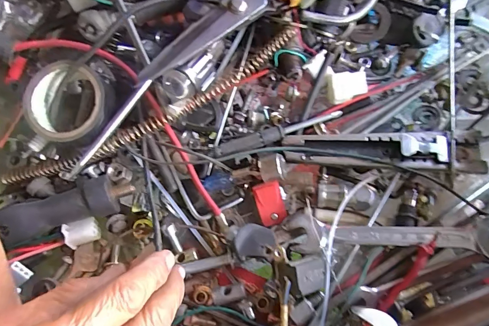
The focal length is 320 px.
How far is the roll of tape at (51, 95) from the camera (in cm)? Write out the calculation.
Opposite edges: (21, 102), (106, 102)
Physical span ≈ 5.9 cm
Span in pixels = 106 - 21 = 85 px
Distance = focal length · physical span / span in pixels = 320 · 5.9 / 85 = 22.2 cm
